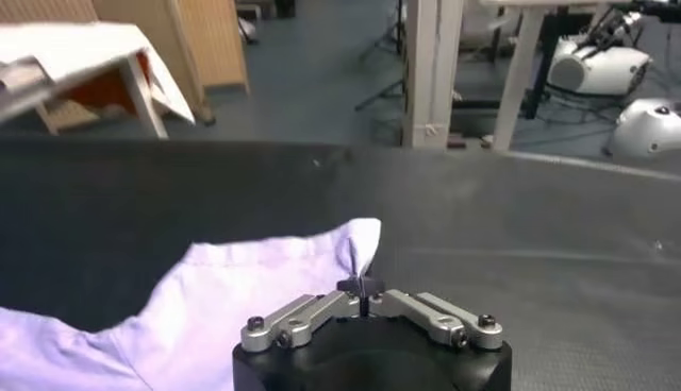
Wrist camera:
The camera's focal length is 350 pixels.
| camera range to the T-shirt @ x=265, y=287 | 25.9 cm |
| point x=25, y=192 depth estimate | 35.4 cm |
| depth to point x=31, y=171 | 38.3 cm |
| point x=471, y=136 depth | 192.1 cm |
| lens-to-point x=468, y=50 distance | 300.6 cm |
| point x=231, y=107 camera distance | 241.8 cm |
| less depth (point x=585, y=221 vs point x=281, y=46) | point x=585, y=221 |
